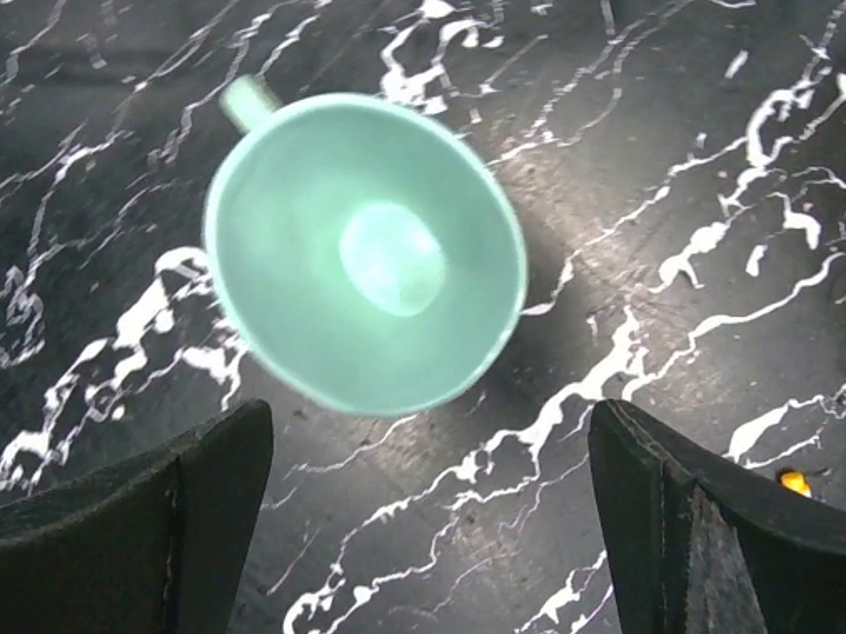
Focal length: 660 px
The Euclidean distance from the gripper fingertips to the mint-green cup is 0.108 m.
